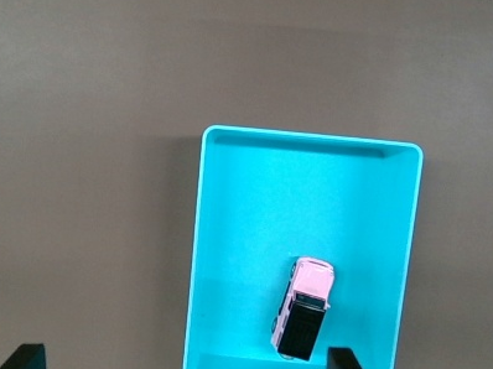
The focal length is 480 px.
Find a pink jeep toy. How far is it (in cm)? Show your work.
Pixel: (306, 302)
Edge pixels: (285, 357), (320, 260)
Span in the image = √((320 - 285)² + (357 - 260)²) = 103 px
Actual span ≈ 12.7 cm
Depth = focal length · actual span / span in the image = 480 · 12.7 / 103 = 59.2 cm
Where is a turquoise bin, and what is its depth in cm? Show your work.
Pixel: (284, 197)
Edge pixels: (192, 262), (406, 281)
Span in the image = √((406 - 192)² + (281 - 262)²) = 215 px
Actual span ≈ 26.5 cm
Depth = focal length · actual span / span in the image = 480 · 26.5 / 215 = 59.2 cm
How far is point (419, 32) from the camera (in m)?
0.601
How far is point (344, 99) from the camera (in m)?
0.610
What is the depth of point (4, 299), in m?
0.643
